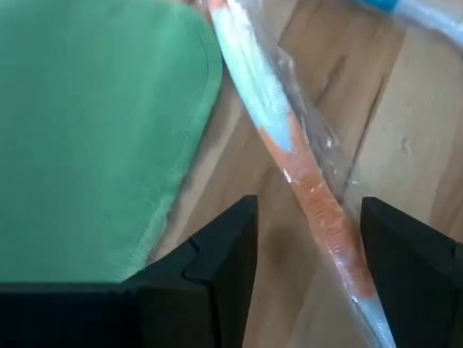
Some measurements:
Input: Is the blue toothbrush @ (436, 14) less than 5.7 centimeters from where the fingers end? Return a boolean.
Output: False
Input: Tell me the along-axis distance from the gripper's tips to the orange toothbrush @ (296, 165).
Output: Approx. 1.4 centimeters.
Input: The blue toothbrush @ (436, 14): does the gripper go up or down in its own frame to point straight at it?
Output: Up.
